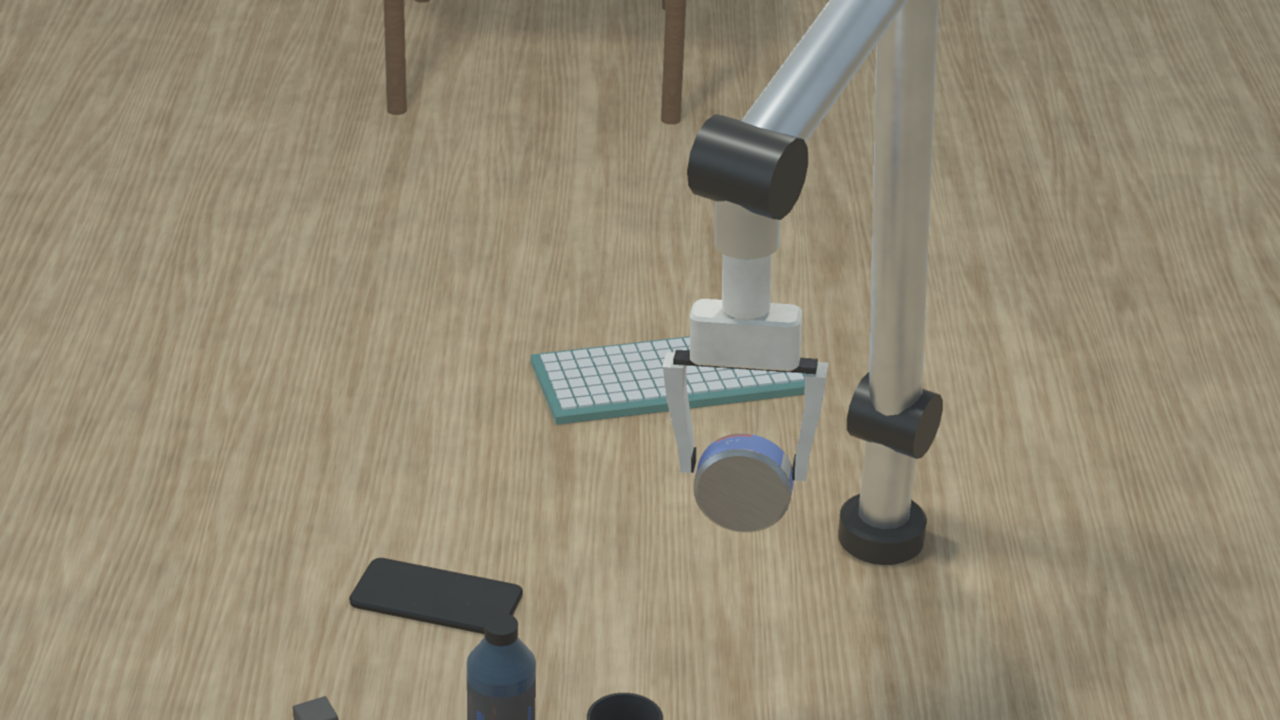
the can seen at 743,483 observed depth: 1.95 m
depth reading for the phone seen at 433,595: 2.25 m
distance the bottle seen at 501,674 to point 858,495: 0.52 m
distance camera to the keyboard seen at 640,381: 2.57 m
camera range to the bottle seen at 501,674: 2.00 m
point 517,592 z distance from camera: 2.26 m
proximity winner point 902,551 vs point 367,101: Point 902,551
Euclidean the can seen at 743,483–the phone seen at 433,595: 0.43 m
